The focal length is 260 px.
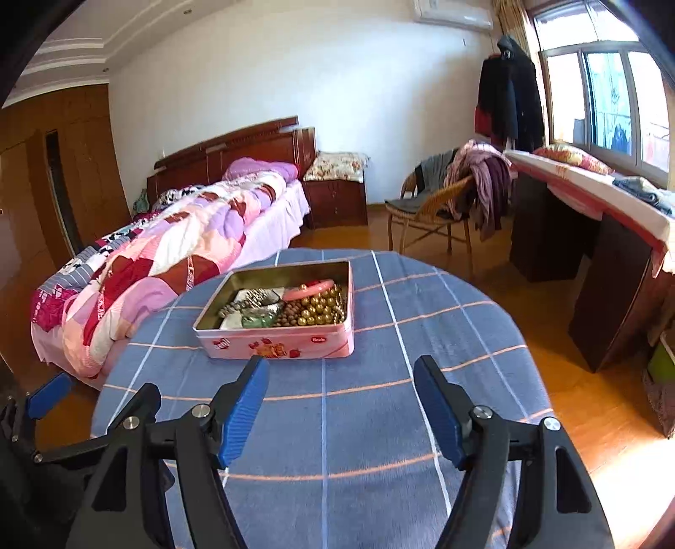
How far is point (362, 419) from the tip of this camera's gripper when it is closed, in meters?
0.12

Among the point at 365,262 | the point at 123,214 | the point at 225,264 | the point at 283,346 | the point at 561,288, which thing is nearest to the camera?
the point at 283,346

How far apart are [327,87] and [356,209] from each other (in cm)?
124.5

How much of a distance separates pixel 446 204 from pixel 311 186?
4.085ft

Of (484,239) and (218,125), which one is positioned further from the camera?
(218,125)

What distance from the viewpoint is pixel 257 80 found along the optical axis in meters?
1.80

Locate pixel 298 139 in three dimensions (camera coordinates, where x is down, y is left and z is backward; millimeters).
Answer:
(-1336, 369, -1993)

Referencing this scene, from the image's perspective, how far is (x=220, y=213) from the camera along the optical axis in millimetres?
958

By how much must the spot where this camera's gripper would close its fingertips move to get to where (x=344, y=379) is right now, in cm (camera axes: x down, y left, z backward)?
(5.6, -0.3, -13.4)

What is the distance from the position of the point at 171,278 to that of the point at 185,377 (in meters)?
0.49

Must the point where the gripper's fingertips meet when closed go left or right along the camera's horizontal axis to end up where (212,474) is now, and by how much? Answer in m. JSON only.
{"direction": "left", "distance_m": 0.034}

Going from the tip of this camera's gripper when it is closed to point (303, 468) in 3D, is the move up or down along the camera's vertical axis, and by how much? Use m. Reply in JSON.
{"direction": "down", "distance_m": 0.114}

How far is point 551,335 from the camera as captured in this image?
36.67 inches

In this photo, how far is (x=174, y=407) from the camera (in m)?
0.24

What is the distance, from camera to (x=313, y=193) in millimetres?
2081

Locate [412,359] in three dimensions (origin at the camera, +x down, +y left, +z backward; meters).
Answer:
(0.075, -0.079, -0.270)

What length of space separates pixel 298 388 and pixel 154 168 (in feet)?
10.61

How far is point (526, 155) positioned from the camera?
1.03 m

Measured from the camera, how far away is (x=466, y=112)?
1.83 metres

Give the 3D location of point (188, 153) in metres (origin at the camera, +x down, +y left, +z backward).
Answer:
(-1.452, 1.597, -2.108)

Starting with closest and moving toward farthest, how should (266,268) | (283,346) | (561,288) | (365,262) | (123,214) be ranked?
1. (283,346)
2. (266,268)
3. (365,262)
4. (561,288)
5. (123,214)

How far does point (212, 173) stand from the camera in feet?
7.02

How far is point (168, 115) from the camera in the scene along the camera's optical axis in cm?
194.2

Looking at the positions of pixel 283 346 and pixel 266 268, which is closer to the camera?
pixel 283 346

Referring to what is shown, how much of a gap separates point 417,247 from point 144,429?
1828 millimetres

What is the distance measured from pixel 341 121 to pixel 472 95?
4.387 ft

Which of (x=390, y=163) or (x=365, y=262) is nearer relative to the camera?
(x=365, y=262)
